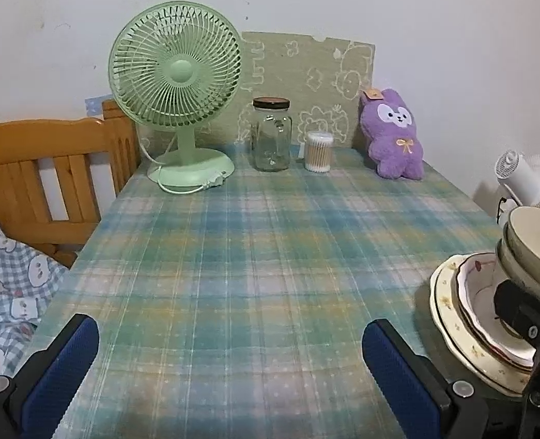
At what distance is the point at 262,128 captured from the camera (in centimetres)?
59.3

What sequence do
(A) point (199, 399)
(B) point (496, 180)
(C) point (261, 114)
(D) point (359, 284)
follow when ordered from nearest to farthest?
(A) point (199, 399)
(D) point (359, 284)
(C) point (261, 114)
(B) point (496, 180)

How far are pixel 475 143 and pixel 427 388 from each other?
977mm

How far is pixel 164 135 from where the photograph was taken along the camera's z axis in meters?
0.71

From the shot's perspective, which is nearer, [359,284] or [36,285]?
[359,284]

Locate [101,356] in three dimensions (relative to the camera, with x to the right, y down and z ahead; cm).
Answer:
(-15.0, 12.5, 23.9)

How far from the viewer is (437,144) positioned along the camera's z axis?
2.599 ft

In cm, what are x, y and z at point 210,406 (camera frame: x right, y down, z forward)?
(-4.3, 14.6, 21.5)

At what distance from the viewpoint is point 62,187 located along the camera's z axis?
2.315ft

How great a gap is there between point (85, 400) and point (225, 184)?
44.0cm

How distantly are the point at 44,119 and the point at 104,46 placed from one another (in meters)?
0.24

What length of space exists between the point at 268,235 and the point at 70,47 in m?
0.64

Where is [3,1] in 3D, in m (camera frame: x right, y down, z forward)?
(-0.647, -0.574, 0.440)

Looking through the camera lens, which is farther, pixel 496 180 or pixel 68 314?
pixel 496 180

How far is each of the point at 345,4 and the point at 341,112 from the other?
270 millimetres

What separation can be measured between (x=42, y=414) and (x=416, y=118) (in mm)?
888

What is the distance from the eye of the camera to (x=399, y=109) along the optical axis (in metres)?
0.66

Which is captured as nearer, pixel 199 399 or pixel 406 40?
pixel 199 399

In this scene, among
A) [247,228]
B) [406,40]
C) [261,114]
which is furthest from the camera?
[406,40]

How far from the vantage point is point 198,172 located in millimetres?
573

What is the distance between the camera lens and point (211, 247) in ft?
1.32

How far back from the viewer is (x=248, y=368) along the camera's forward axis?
25.1cm

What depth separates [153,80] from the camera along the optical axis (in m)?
0.42
